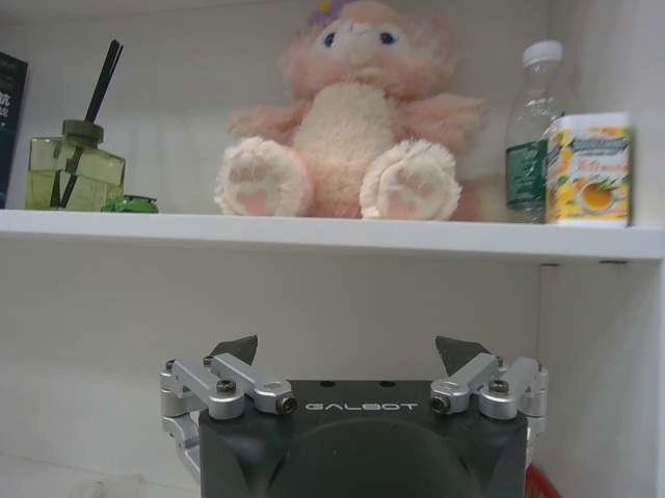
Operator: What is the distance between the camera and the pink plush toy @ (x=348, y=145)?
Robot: 367 mm.
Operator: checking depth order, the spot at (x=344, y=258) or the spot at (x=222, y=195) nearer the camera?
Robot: The spot at (x=222, y=195).
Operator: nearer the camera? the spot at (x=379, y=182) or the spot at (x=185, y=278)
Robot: The spot at (x=379, y=182).
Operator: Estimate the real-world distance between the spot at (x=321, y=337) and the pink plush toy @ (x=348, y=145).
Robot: 256 mm.
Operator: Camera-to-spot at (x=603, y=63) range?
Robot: 321 mm.
